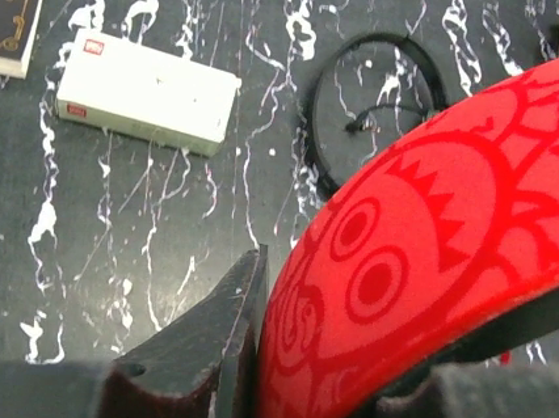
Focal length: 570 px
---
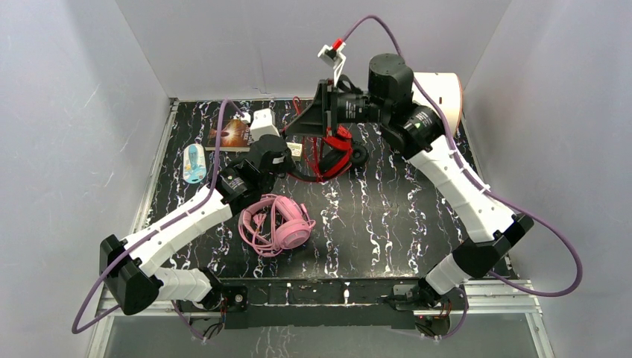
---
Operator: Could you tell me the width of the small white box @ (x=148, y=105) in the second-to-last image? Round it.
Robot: About 6 centimeters
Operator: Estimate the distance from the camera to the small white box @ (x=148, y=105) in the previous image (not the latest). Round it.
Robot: About 38 centimeters
